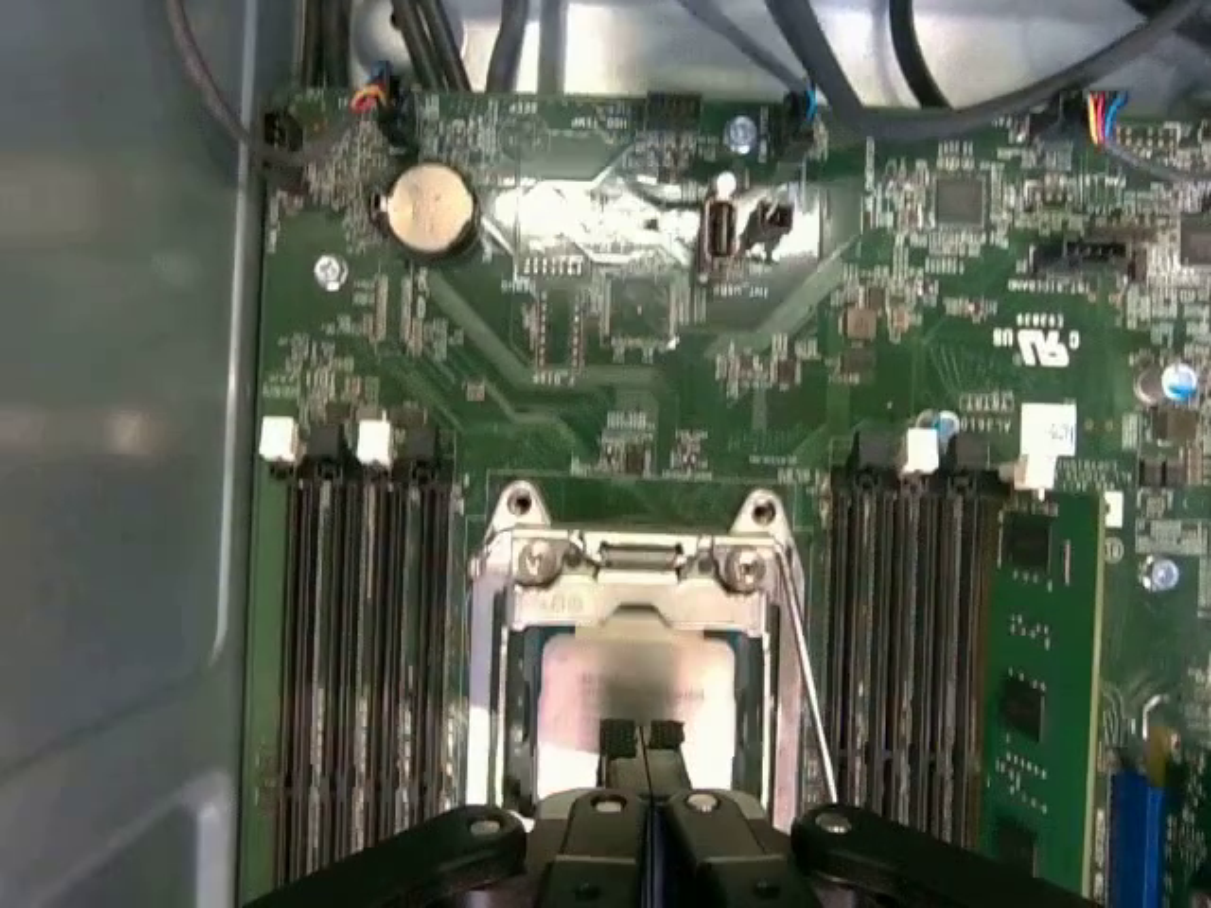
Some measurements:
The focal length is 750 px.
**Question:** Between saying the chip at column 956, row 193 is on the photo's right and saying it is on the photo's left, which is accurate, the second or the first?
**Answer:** the first

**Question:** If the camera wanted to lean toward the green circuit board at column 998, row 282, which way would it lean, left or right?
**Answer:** right

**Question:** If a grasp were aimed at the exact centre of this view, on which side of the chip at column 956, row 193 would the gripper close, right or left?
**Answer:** left

